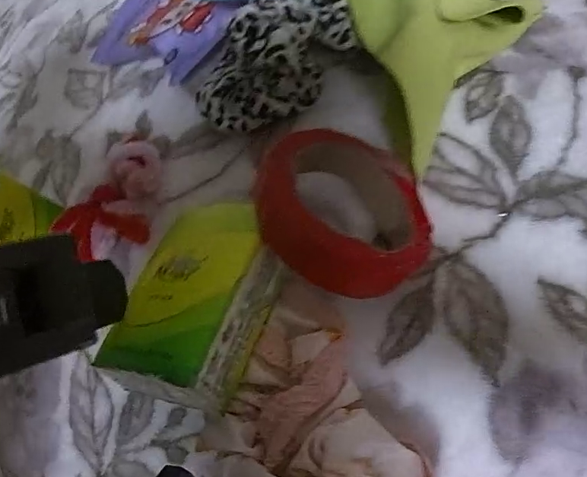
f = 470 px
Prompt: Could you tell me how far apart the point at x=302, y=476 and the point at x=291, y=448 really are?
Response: About 8 mm apart.

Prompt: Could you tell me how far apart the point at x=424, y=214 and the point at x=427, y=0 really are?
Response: About 84 mm apart.

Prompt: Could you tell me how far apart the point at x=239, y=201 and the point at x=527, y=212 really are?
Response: About 107 mm apart.

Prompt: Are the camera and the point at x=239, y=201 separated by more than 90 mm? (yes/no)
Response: yes

